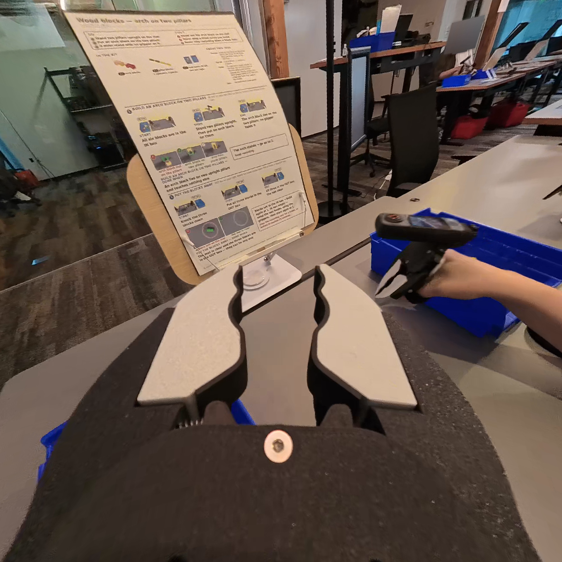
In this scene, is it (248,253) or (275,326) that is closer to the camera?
(248,253)

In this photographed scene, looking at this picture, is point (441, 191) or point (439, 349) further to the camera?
point (441, 191)

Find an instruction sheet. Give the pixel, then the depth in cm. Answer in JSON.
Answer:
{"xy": [194, 137], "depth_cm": 39.8}

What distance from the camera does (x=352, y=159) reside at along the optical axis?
10.855 ft

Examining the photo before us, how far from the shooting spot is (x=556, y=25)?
343.2 centimetres

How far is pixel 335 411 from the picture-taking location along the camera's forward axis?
0.193ft

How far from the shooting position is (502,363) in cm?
39.5

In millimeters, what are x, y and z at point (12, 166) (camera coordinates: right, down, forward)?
(-5382, -2291, 4725)

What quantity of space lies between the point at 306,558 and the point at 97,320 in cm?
208.2

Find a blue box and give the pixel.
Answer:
(486, 258)

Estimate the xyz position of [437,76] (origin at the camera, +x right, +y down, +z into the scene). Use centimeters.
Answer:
(233.1, -304.5, 350.7)

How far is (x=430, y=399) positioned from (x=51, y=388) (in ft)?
2.123

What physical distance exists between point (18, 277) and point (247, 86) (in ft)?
10.108

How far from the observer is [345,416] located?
0.191ft

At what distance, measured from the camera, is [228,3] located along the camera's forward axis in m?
3.051

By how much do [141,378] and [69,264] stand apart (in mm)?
3058

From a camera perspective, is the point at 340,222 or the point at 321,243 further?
the point at 340,222

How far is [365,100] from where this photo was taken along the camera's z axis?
3.242ft

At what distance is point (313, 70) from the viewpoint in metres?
4.626
